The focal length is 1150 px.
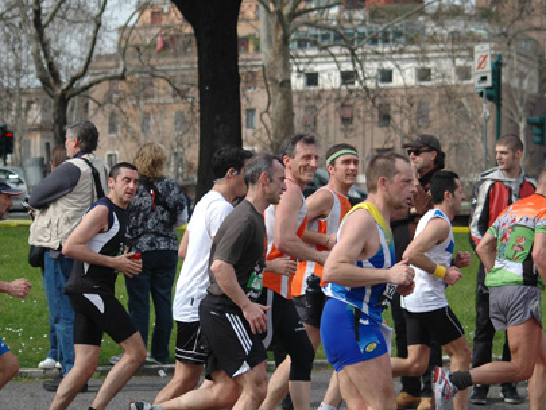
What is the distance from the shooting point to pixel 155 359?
11139 mm

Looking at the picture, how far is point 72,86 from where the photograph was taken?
124 feet

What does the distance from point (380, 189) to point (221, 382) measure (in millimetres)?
1643

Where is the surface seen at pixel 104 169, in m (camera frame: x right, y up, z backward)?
(-1.47, 0.31, -10.06)

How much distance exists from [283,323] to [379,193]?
1.77 m

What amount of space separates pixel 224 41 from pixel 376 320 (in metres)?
11.7

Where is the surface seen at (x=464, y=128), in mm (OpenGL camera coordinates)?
(12246, 4875, -73330)

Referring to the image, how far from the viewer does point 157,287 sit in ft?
36.2

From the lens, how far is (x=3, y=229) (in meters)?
20.7

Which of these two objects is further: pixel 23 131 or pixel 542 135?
pixel 23 131

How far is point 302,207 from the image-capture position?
8.19 meters

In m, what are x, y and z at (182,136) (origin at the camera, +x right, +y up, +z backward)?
(-5.69, 4.29, -72.79)

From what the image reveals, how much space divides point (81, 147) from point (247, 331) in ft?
11.0

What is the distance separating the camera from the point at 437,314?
8501 millimetres

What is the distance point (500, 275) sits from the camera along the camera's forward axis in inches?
327

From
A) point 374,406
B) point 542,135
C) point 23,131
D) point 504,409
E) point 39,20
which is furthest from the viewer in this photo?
point 23,131

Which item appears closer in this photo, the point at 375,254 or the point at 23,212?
the point at 375,254

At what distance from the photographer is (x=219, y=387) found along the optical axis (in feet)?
23.2

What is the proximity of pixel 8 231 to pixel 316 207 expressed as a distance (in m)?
13.3

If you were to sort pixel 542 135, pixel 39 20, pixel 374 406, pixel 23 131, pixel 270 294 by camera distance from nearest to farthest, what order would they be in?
pixel 374 406 < pixel 270 294 < pixel 542 135 < pixel 39 20 < pixel 23 131

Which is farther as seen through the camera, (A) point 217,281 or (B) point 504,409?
(B) point 504,409

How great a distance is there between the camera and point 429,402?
9.23 meters

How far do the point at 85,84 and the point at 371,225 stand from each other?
108 feet
